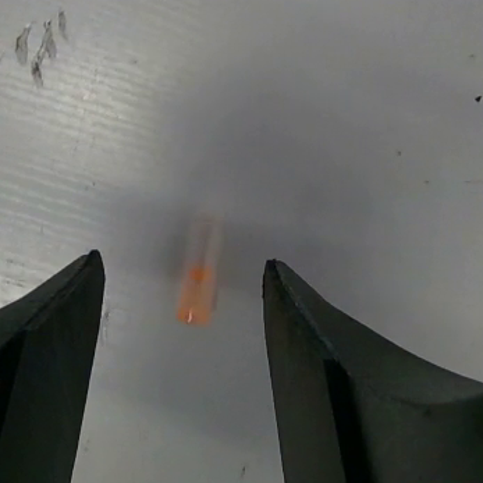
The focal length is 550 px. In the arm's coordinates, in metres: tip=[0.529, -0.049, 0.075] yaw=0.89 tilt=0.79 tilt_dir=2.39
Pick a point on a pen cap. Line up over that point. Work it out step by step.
Pen cap: at (198, 276)
Where the gripper would land: (177, 238)
Gap right in the image ≈ 0.008 m
Gap up in the image ≈ -0.015 m
Image right, in the arm's axes = (cos(yaw), sin(yaw)) = (cos(0.89), sin(0.89)) = (0.629, 0.777)
Image up, in the arm's axes = (-sin(yaw), cos(yaw)) = (-0.777, 0.629)
Move = gap right × image right + gap up × image up = 0.008 × (0.629, 0.777) + (-0.015) × (-0.777, 0.629) = (0.017, -0.003) m
New position = tip + move = (0.529, -0.049) + (0.017, -0.003) = (0.546, -0.052) m
Distance to move = √(0.017² + (-0.003)²) = 0.017 m
Lined up already (within 0.02 m)? 0.017 < 0.02, so yes
